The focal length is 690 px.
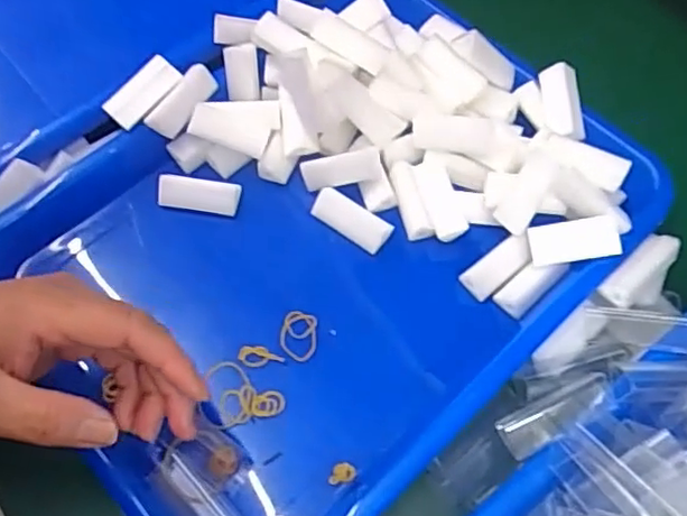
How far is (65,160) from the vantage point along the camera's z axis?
39.3 centimetres

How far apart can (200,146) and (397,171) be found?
11.7cm

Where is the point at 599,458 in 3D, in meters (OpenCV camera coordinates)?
(0.112, 0.087, 0.308)

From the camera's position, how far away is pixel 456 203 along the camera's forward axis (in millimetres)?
398

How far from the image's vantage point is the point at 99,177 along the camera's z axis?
398 millimetres

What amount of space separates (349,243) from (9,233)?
0.626 ft

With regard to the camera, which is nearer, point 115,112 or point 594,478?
point 594,478

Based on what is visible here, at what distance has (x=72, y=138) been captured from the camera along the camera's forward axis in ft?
1.334

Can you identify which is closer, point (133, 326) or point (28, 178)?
point (133, 326)

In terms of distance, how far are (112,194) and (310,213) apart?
0.379 feet

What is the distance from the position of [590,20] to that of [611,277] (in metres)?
0.545

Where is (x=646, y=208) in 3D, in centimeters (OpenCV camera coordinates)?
(16.8, -2.8, 38.3)

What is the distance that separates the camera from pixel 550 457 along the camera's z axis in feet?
1.039

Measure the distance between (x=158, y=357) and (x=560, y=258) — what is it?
218mm

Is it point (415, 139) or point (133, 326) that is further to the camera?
point (415, 139)

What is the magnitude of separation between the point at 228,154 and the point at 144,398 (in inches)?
6.11

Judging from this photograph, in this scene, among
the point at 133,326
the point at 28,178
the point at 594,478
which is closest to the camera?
the point at 133,326

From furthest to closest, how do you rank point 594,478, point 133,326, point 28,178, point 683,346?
point 28,178 → point 683,346 → point 594,478 → point 133,326

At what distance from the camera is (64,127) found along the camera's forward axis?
0.401m

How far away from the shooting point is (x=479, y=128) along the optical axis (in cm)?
38.7

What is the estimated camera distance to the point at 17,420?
26.4cm

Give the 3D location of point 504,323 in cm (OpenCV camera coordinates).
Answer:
(8.7, 3.5, 37.6)

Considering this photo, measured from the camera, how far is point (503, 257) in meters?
0.382
